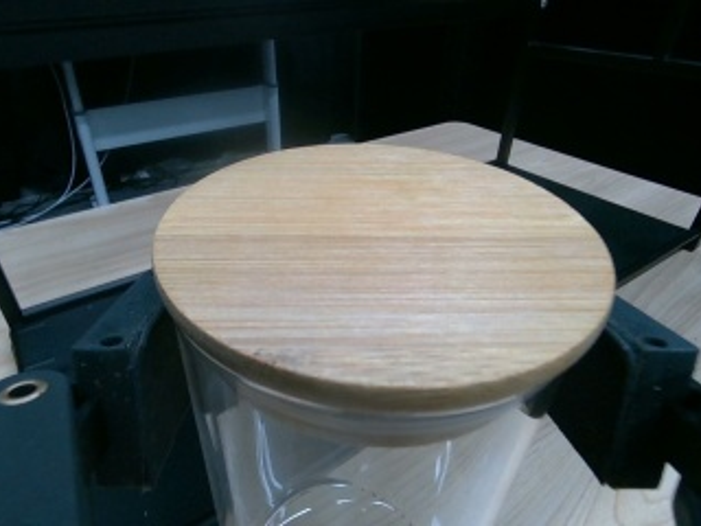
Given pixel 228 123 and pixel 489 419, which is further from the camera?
pixel 228 123

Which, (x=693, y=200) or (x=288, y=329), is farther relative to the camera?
(x=693, y=200)

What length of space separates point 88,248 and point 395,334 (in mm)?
407

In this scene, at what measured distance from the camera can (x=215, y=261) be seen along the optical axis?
72 millimetres

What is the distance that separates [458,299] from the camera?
0.225 feet

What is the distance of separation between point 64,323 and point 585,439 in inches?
12.09

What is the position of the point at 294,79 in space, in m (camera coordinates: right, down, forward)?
(-0.277, -0.896, 2.312)

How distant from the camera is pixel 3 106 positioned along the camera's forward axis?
5.439 feet

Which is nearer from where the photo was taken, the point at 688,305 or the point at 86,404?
the point at 86,404

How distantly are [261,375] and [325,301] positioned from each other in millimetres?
14

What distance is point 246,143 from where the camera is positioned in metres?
2.359

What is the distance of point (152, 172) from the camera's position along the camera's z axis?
7.054 ft

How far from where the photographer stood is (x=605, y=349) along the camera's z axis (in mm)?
78

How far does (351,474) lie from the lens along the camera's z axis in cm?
6.5

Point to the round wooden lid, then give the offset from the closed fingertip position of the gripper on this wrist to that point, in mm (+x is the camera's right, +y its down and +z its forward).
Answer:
[382,264], offset (5, -7, -40)

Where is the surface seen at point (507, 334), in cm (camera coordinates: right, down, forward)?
(2.0, 0.9, 6.4)

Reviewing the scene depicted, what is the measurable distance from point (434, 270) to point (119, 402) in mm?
51

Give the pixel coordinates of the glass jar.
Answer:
[360,461]

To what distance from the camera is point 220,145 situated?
7.521 ft
